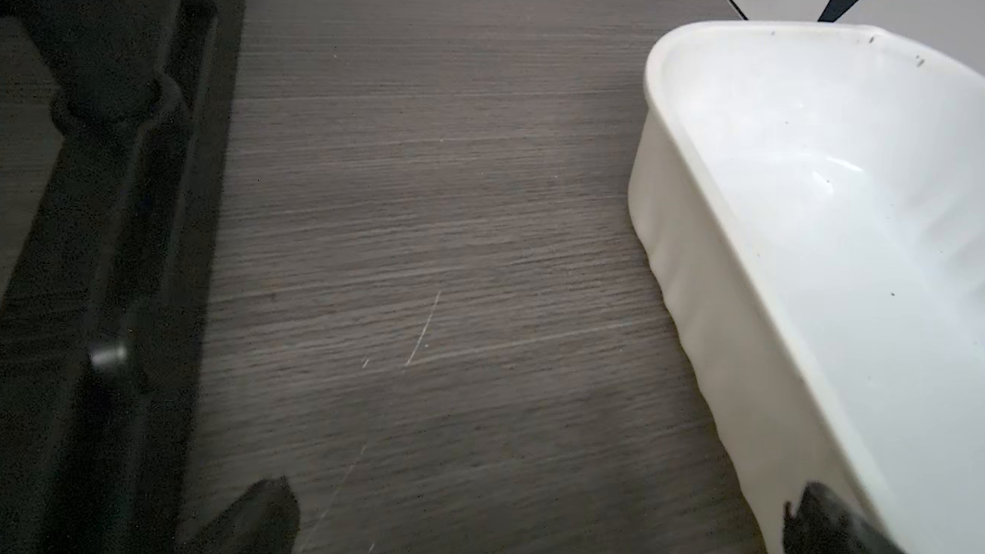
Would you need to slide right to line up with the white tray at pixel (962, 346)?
Yes.
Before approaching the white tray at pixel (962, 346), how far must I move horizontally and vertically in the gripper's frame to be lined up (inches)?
It's 6.3 inches to the right and 1.8 inches down in the gripper's frame.
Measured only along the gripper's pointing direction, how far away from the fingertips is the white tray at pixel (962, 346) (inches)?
Close to 3.8 inches.
